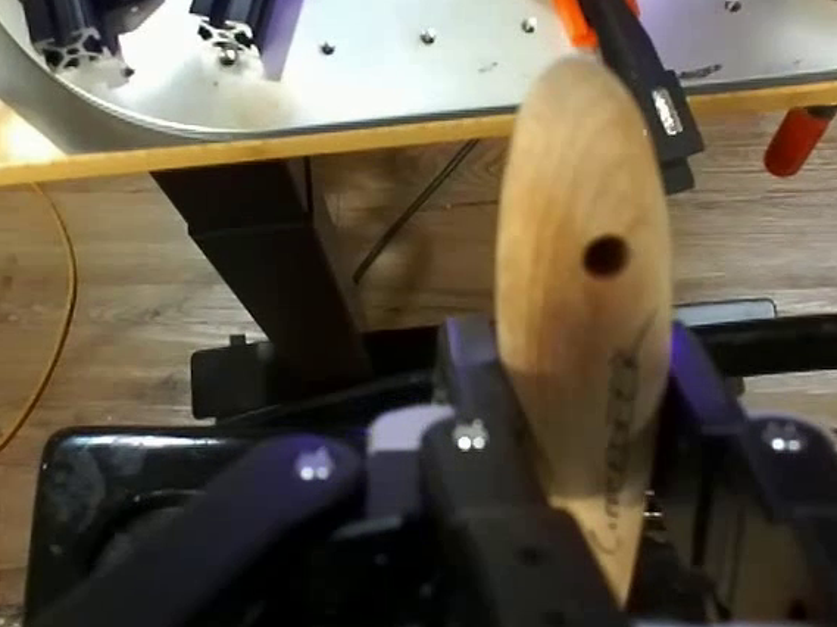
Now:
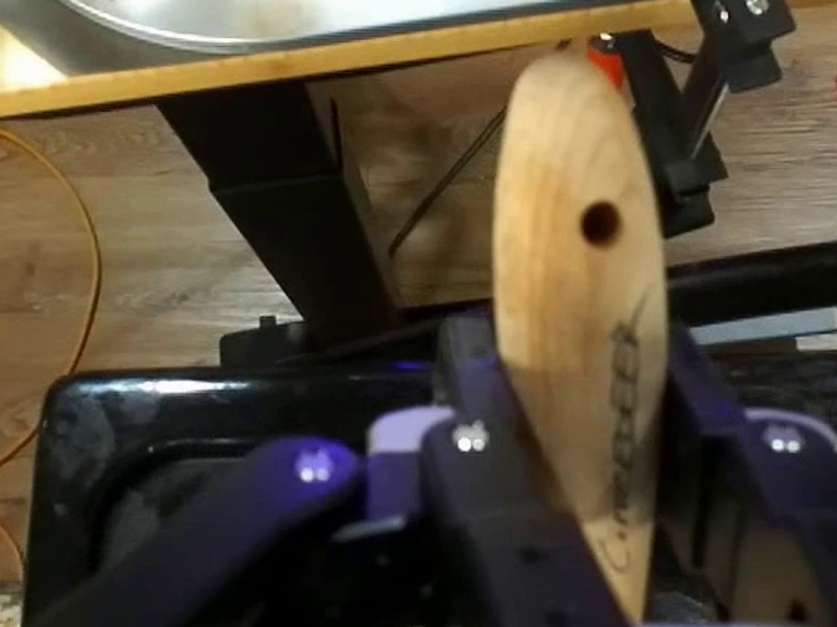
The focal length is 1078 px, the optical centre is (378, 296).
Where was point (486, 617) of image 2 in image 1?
on the gripper
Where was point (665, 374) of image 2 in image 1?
on the gripper
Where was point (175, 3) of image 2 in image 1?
[166, 94]
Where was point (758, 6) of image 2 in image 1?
[672, 128]
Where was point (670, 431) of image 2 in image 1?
on the gripper
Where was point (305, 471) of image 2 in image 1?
on the gripper
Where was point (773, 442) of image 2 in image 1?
on the gripper
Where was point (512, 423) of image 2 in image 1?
on the gripper
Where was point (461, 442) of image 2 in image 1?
on the gripper
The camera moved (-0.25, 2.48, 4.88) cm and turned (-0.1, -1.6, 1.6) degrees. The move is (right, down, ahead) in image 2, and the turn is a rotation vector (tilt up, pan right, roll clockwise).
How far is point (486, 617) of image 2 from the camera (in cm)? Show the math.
Match in image 1: it moves with the camera, so can't triangulate
Estimated depth ≈ 9.1 cm
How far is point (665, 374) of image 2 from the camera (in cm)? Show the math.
Match in image 1: it moves with the camera, so can't triangulate
Estimated depth ≈ 14.7 cm
